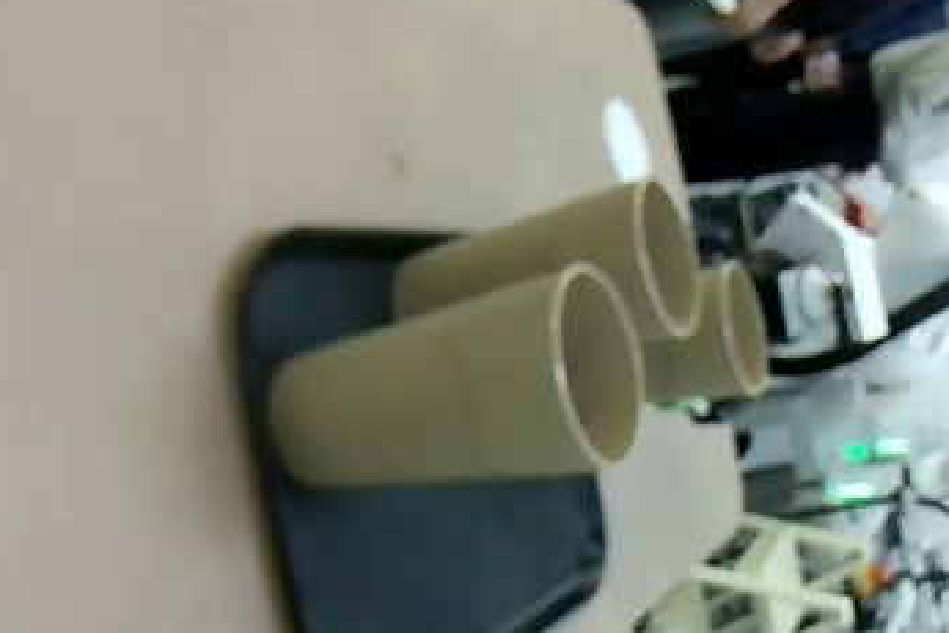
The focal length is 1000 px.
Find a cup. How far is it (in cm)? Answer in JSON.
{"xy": [513, 383], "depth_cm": 38.9}
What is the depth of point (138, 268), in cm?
39.8
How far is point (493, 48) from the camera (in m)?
0.735
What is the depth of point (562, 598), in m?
0.690
